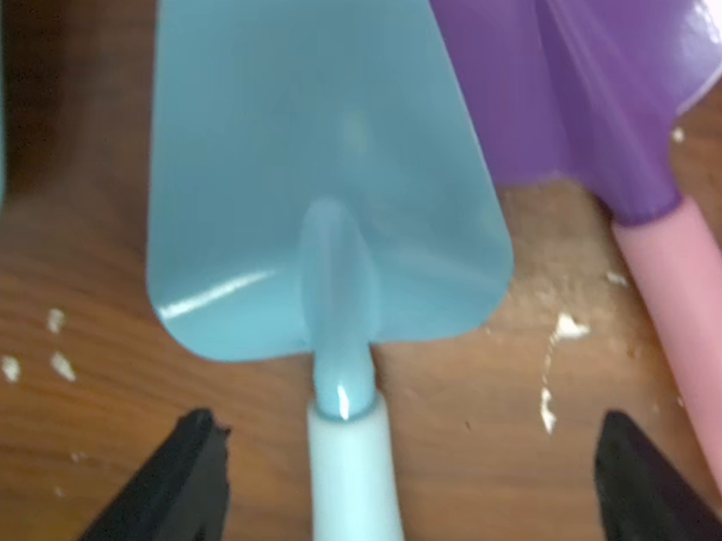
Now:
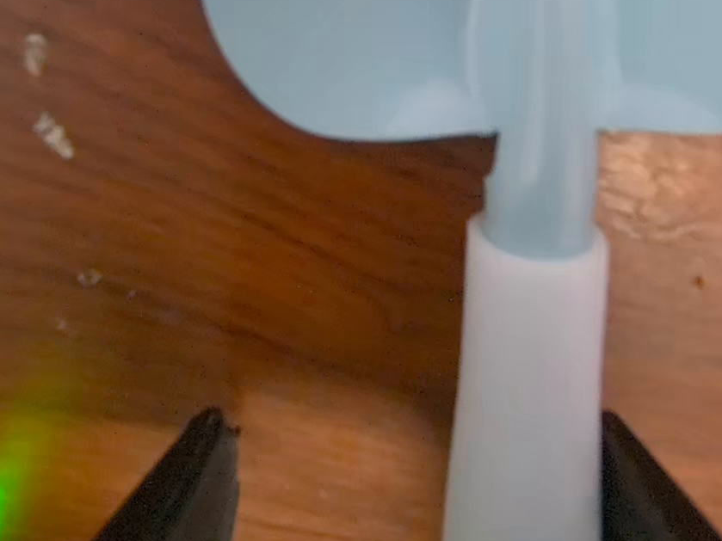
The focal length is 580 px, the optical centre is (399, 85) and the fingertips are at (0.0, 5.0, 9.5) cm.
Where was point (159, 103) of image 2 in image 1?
[128, 344]
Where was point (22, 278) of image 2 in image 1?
[35, 461]
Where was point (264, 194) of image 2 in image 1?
[192, 393]
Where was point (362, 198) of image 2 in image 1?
[250, 390]
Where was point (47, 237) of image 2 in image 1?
[54, 431]
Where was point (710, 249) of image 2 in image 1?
[468, 404]
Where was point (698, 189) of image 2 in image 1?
[451, 369]
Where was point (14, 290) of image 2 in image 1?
[28, 470]
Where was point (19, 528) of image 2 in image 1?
out of view
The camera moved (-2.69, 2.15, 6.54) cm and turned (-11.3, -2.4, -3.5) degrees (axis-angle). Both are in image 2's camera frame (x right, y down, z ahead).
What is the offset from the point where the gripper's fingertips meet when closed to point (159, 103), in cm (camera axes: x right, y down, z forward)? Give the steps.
Match in image 1: (128, 344)
Lens distortion: small, but non-square pixels can throw off triangulation
Depth by eye ≈ 7.6 cm
Right of the camera = (x - centre x) × depth / focal length = (159 - 399) × 7.6 / 580 = -3.1 cm
Down from the camera = (y - centre y) × depth / focal length = (103 - 85) × 7.6 / 580 = 0.2 cm
Offset = (right, down, depth) - fingertips = (-3.1, 0.2, 7.6) - (0.0, 5.0, 9.5) = (-3.1, -4.8, -1.9) cm
Between the fingers? no
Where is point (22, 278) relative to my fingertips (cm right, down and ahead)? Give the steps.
Match in image 1: (35, 461)
Lens distortion: small
Without the rotation = (35, 461) rotated by (11.3, 2.4, 3.5) degrees = (83, 290)
Shift in x = 83 - 22 = 61 px
Pixels from centre = 83 - 399 = -316 px
Depth = (focal length × move right - pixels from centre × move ahead) / shift = (580 × (-2.69) - (-316) × 6.54) / 61 = (-1560.2 - (-2066.64)) / 61 = 506.44 / 61 = 8.3 cm
Right of the camera ≈ -5.4 cm
Down from the camera ≈ 2.6 cm
Offset = (right, down, depth) - fingertips = (-5.4, 2.6, 8.3) - (0.0, 5.0, 9.5) = (-5.4, -2.4, -1.2) cm
Between the fingers? no
